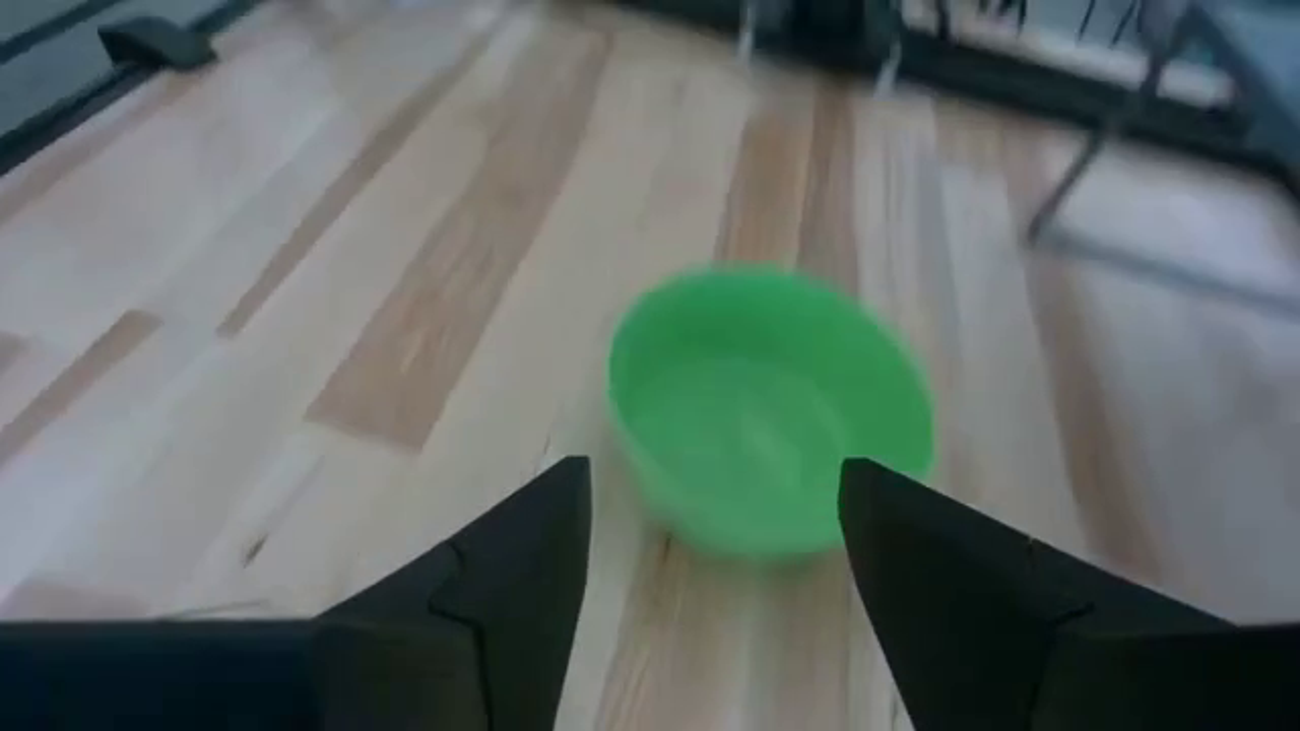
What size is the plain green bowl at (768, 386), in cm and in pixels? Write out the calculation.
Actual size ≈ 11.5 cm
Opposite edges: (717, 270), (825, 546)
Size in the image = sqrt((825 - 717)^2 + (546 - 270)^2) = 296 px
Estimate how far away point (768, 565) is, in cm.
23.8
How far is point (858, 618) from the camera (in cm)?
23.0
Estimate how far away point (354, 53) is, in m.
0.406
